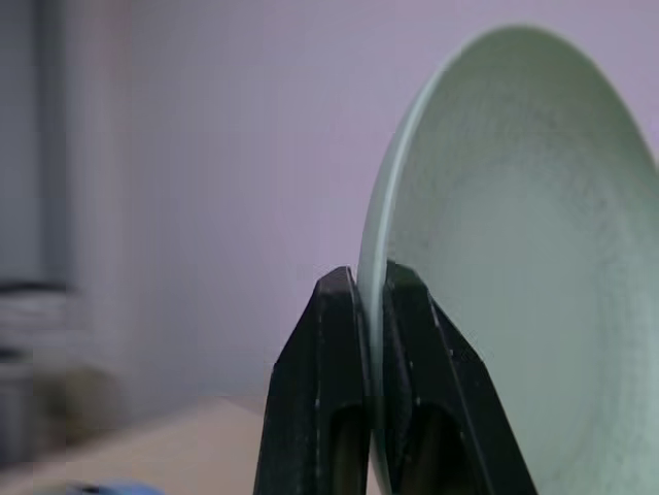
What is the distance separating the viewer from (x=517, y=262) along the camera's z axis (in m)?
0.140

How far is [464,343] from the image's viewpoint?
0.067m

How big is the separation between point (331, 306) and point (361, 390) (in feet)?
0.051

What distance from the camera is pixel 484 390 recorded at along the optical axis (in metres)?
0.063

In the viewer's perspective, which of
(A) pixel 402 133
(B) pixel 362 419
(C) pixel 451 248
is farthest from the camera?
(C) pixel 451 248

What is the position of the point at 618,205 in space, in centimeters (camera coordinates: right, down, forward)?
(13.0, -1.8, 17.8)

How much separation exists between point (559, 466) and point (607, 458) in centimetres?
2.4

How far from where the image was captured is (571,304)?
15.8 centimetres

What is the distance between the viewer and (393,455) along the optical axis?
0.066 meters

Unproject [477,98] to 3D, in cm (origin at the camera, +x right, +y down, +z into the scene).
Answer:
(4.7, -4.6, 12.5)

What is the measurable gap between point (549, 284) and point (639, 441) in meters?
0.071

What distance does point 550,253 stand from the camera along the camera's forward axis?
0.502 ft

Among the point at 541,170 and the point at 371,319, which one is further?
the point at 541,170

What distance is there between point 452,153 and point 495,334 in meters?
0.059

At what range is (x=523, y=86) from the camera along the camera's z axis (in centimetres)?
13.6

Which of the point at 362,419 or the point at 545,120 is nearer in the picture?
the point at 362,419

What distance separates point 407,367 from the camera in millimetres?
63

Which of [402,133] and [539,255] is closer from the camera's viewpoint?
[402,133]

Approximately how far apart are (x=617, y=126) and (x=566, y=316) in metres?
0.085

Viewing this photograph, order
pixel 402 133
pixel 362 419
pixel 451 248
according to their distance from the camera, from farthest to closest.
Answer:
1. pixel 451 248
2. pixel 402 133
3. pixel 362 419

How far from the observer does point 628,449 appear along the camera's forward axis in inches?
5.99

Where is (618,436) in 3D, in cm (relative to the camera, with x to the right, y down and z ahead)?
(11.3, 7.3, 15.5)
